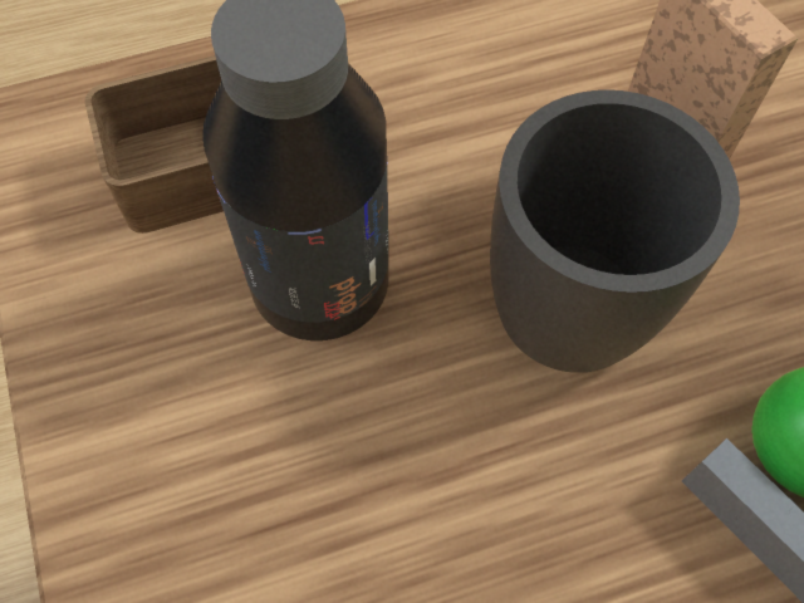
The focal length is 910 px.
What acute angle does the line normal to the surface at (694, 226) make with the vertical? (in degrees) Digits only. 88
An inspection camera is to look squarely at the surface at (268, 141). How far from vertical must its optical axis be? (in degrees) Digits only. 66
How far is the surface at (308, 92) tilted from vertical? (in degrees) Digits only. 0
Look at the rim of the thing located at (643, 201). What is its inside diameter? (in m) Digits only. 0.054
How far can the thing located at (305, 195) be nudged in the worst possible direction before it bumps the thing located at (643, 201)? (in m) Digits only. 0.030
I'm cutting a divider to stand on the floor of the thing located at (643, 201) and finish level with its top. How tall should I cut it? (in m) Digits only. 0.070
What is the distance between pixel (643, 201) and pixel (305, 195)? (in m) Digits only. 0.116
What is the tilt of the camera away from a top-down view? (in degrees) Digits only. 26
